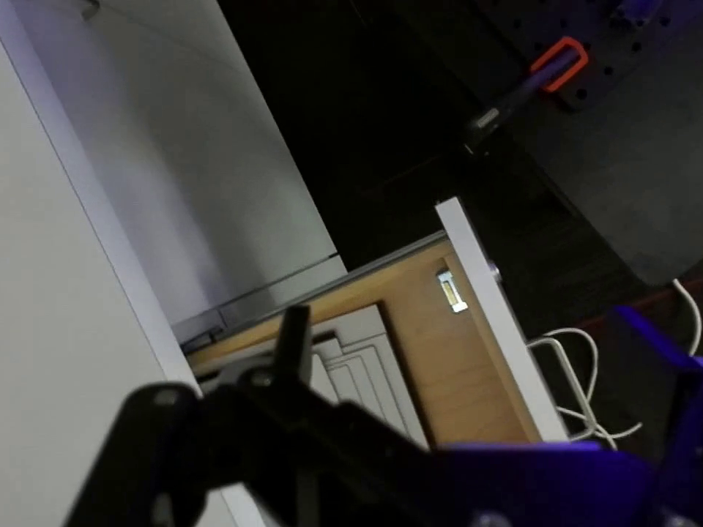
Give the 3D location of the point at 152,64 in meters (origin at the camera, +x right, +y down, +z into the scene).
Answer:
(-0.291, -0.292, 0.788)

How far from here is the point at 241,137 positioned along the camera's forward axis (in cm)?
99.5

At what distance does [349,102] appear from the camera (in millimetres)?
1246

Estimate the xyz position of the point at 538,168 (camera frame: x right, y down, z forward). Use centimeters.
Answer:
(15.9, -8.1, 45.8)

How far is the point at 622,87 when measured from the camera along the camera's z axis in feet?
1.412

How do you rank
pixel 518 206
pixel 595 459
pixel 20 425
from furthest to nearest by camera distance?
pixel 518 206 > pixel 20 425 > pixel 595 459

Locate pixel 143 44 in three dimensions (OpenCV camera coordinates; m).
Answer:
(-0.303, -0.321, 0.788)

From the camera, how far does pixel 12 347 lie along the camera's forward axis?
0.502m

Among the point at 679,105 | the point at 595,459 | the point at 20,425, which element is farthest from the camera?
the point at 20,425

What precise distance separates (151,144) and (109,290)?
0.266 meters

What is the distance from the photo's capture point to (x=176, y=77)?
0.846 metres

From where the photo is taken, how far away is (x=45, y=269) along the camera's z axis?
0.485m

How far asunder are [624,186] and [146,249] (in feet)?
1.495

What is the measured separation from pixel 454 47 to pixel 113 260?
13.67 inches

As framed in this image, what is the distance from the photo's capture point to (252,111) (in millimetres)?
1148

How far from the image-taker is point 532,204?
1.187 meters

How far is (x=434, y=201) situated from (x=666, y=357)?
3.688 feet

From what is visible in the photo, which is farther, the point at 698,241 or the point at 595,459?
the point at 698,241

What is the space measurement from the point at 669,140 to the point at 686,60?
0.200 ft

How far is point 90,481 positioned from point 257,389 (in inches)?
1.38

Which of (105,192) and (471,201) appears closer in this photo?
(105,192)

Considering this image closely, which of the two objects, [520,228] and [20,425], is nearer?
[20,425]

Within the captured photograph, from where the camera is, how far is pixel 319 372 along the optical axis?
577 millimetres
